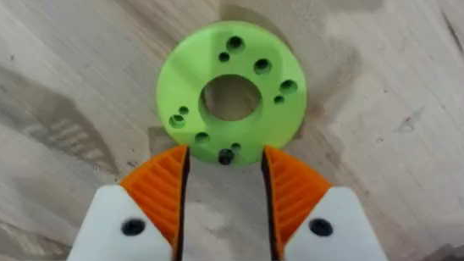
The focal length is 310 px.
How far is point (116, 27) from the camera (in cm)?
18.3
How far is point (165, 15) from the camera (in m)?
0.178
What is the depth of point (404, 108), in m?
0.198
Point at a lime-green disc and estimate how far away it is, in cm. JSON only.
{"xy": [233, 48], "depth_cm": 17.8}
